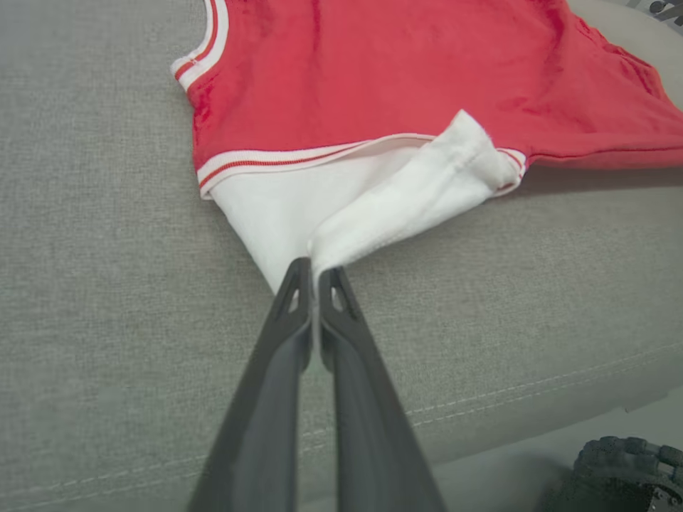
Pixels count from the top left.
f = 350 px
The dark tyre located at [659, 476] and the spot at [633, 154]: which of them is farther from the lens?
The dark tyre located at [659, 476]
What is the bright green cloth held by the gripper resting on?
The held cloth is white, not green, and it rests on grey fabric.
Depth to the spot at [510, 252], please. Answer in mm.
214 mm
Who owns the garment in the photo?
The photo can't tell us who owns it.
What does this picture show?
A gripper is pinching the white part of a red and white garment lying on a grey fabric surface, with a dark knobbly wheel in the lower right corner.
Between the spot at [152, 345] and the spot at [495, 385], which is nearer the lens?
The spot at [152, 345]
